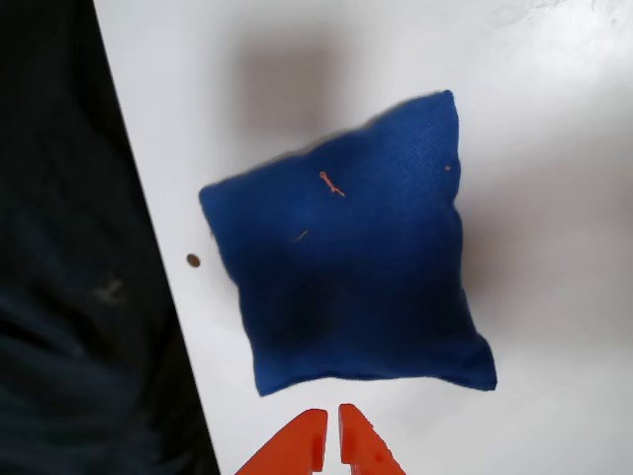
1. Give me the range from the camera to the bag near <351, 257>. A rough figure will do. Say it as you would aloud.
Fourteen centimetres
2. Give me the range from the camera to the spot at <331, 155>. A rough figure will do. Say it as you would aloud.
Thirteen centimetres
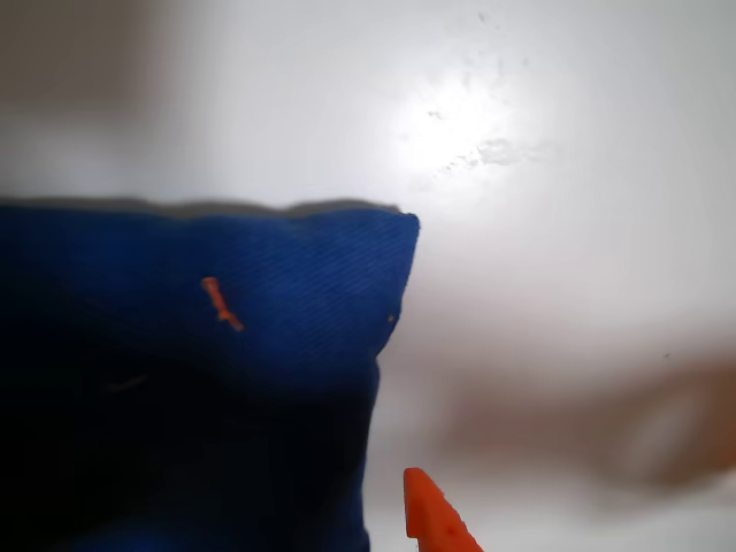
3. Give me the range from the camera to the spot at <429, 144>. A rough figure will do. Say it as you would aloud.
Ten centimetres
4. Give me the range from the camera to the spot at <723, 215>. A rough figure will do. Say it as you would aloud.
Twelve centimetres
